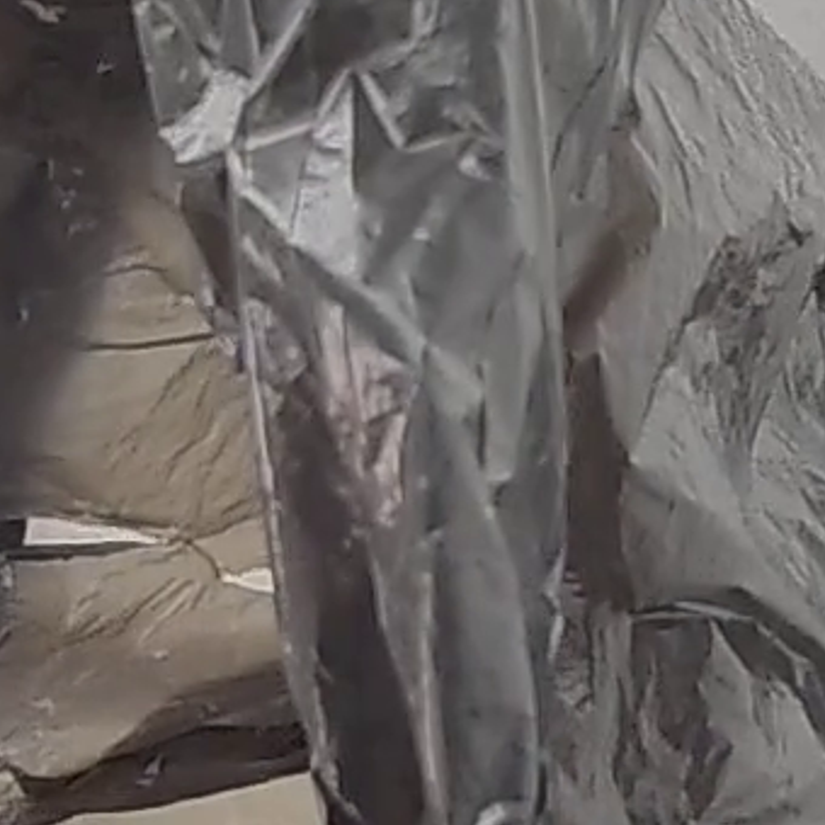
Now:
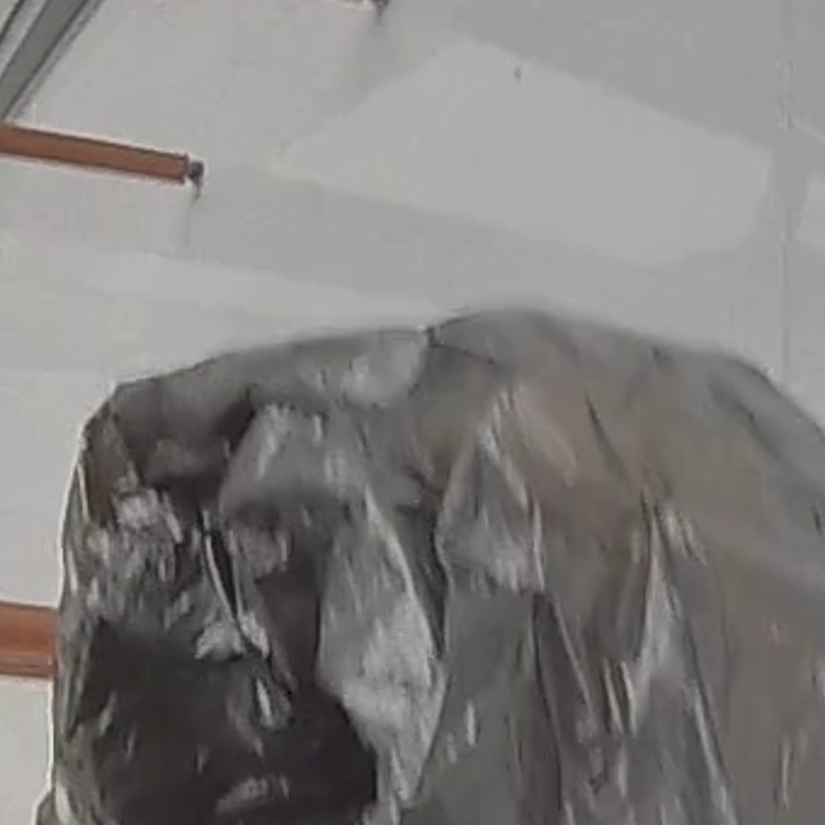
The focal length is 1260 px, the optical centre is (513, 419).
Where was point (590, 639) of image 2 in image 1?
moved
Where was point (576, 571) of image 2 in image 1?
moved
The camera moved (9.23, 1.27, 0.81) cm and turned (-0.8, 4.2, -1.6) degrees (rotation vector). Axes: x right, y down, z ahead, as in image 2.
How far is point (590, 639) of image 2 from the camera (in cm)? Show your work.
Match in image 1: it moved, so can't triangulate
Estimated depth ≈ 16.5 cm
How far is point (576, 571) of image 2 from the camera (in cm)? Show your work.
Match in image 1: it moved, so can't triangulate
Estimated depth ≈ 16.7 cm
